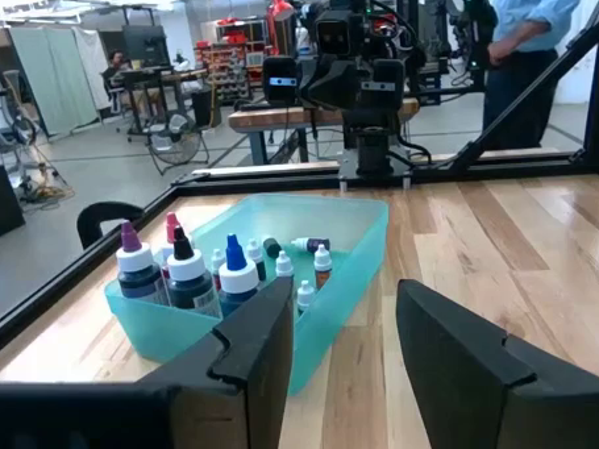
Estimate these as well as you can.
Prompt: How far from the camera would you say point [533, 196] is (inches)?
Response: It's roughly 24.6 in from the lens.

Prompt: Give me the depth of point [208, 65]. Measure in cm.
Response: The camera is 451.5 cm from point [208, 65].

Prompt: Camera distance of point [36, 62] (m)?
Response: 4.097 m from the camera.

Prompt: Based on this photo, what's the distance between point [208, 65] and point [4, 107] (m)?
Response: ~1.925 m

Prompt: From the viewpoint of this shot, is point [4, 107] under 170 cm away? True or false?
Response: False

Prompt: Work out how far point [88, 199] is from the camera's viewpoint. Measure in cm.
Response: About 363.2 cm.

